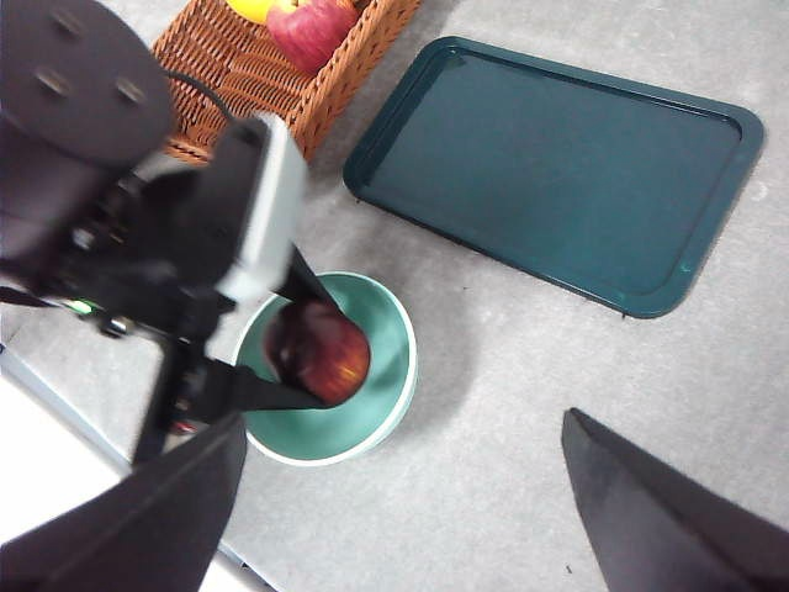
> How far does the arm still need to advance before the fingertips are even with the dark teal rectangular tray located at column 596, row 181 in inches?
about 11.2 inches
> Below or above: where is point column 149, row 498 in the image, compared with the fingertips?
below
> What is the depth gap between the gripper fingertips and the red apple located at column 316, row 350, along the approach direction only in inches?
about 6.0 inches
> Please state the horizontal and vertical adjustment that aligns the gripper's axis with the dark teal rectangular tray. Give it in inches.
5.2 inches to the right, then 0.2 inches up
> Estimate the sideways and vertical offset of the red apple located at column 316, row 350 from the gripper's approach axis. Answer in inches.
1.8 inches to the left, then 2.3 inches down
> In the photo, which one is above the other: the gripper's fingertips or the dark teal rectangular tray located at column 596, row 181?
the dark teal rectangular tray located at column 596, row 181
